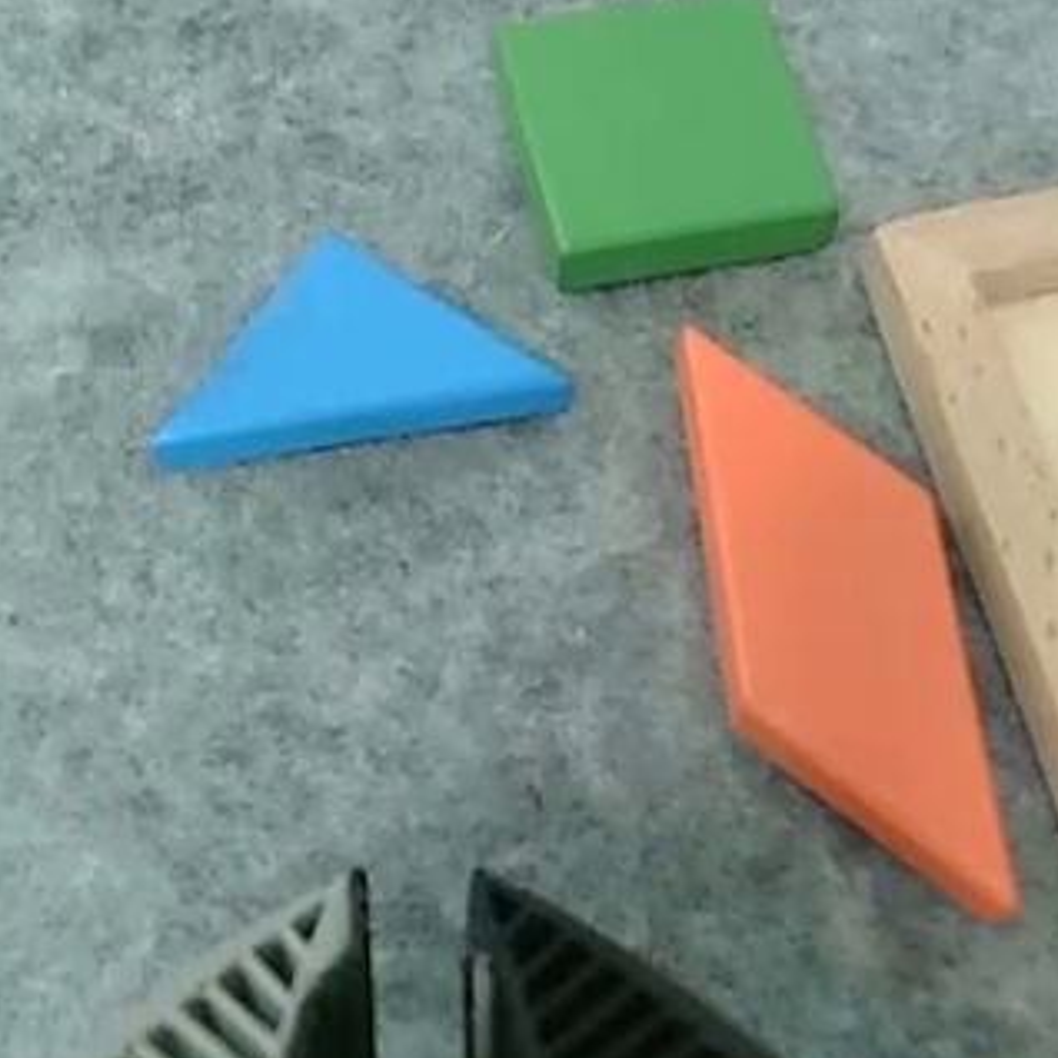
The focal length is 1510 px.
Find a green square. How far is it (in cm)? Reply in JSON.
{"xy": [667, 138], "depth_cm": 17.5}
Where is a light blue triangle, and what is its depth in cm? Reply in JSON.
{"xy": [360, 364], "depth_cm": 16.6}
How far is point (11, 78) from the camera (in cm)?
18.6
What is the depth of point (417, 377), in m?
0.16
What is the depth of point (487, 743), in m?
0.15
